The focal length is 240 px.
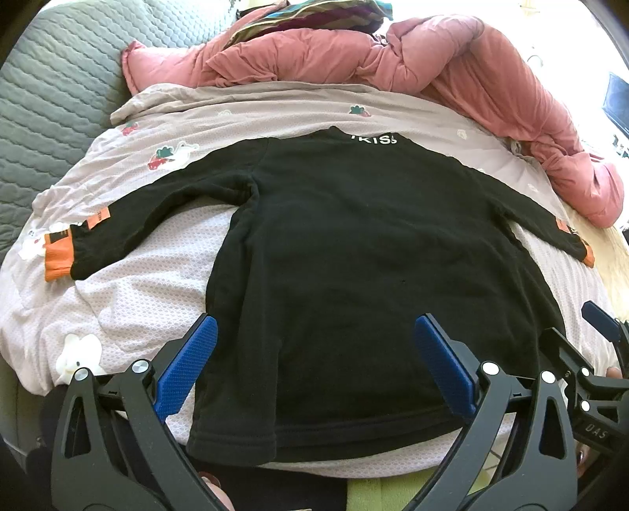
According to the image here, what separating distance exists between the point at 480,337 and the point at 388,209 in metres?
0.18

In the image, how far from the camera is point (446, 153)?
16.70 inches

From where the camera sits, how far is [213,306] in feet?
0.59

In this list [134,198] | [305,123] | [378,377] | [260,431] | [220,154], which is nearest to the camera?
[260,431]

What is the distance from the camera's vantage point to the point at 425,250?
0.24m

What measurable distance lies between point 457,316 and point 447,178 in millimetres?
262

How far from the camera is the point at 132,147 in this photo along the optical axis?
0.36 metres

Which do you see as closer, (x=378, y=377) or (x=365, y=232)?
(x=378, y=377)

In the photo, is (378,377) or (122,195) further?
(122,195)

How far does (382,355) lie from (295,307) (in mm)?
78

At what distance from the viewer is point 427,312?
0.20 metres

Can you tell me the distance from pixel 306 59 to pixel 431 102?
40.1 cm

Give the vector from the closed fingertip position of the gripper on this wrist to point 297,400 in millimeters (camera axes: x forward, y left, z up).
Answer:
(16, 11, -70)

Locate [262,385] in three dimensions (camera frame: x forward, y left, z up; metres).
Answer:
(0.144, 0.035, -0.092)

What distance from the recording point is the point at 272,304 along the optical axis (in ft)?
0.61

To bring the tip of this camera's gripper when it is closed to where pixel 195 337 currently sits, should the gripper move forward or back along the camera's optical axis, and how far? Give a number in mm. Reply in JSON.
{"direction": "back", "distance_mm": 44}

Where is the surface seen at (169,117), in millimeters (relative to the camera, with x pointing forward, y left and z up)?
(459, 361, 335)

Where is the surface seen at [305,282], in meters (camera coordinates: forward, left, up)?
(0.203, 0.007, -0.027)

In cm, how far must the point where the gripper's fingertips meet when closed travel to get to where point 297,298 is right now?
6.3

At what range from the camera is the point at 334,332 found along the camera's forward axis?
17.8cm

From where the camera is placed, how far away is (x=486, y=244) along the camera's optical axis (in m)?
0.25

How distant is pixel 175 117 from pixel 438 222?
0.61 metres

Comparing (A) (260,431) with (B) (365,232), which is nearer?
(A) (260,431)

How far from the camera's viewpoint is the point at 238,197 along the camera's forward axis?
274mm

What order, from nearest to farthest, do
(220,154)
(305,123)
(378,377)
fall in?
(378,377) → (220,154) → (305,123)

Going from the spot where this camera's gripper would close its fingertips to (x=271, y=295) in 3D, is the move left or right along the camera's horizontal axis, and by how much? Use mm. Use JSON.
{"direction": "left", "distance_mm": 34}

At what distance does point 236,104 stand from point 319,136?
0.875 feet
